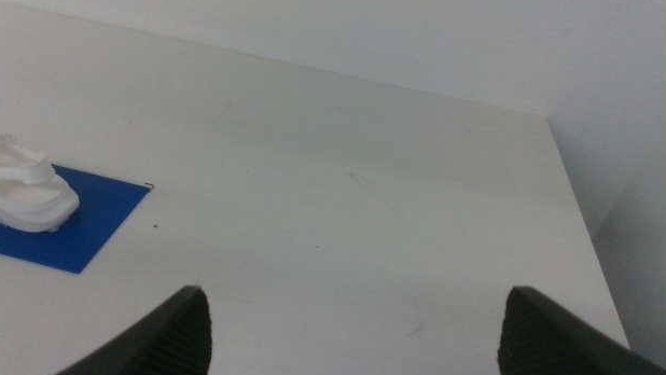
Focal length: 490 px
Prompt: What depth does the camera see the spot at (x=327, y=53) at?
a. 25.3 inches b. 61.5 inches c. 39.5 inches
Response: a.

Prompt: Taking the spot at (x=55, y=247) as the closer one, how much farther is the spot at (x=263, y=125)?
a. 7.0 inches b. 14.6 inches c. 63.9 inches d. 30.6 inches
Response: a.

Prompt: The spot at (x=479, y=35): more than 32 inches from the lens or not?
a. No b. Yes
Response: a.

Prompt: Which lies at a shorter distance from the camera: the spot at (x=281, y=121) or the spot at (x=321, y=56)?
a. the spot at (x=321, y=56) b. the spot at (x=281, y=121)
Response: b.

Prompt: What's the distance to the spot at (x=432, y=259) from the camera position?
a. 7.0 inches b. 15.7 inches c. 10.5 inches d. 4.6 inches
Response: b.

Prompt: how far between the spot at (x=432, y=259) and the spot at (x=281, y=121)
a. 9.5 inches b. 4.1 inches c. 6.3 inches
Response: a.

